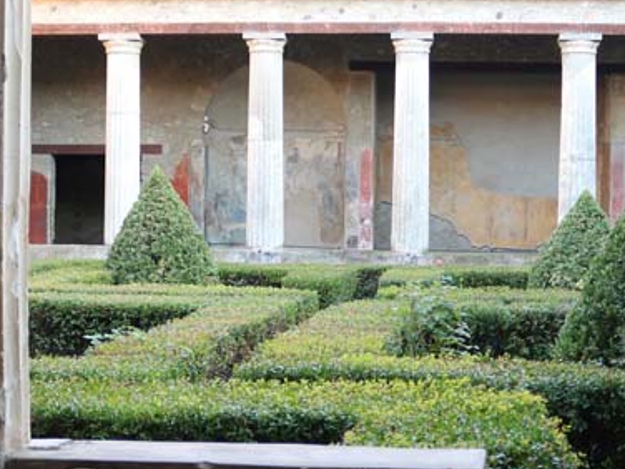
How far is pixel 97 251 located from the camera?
18668mm

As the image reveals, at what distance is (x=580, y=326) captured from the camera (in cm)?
625

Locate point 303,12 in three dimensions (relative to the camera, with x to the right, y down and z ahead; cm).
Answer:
(-10, -265, 1729)

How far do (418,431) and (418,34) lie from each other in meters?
13.4

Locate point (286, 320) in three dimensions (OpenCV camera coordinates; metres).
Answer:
(-0.15, 0.50, 8.38)

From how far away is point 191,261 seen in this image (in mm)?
11358

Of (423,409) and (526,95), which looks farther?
(526,95)

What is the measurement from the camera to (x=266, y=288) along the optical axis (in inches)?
422

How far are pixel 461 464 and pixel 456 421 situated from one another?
154 cm

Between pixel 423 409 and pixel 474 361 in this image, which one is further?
pixel 474 361

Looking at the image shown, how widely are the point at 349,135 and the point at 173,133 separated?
8.09ft

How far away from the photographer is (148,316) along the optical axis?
856 centimetres

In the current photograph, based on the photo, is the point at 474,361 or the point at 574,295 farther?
the point at 574,295

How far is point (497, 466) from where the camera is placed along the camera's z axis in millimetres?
3811

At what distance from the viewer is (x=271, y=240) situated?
1722 cm

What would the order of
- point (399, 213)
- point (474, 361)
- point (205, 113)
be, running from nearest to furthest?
point (474, 361) < point (399, 213) < point (205, 113)

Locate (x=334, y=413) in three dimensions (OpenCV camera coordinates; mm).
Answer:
(72, 568, 4543)

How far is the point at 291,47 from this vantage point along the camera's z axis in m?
19.8

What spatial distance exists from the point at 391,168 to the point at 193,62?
3108 millimetres

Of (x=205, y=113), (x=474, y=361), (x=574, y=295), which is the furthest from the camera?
(x=205, y=113)

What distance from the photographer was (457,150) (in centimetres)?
1984

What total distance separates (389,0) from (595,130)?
10.2 ft

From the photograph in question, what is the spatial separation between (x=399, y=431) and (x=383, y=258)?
13766 mm
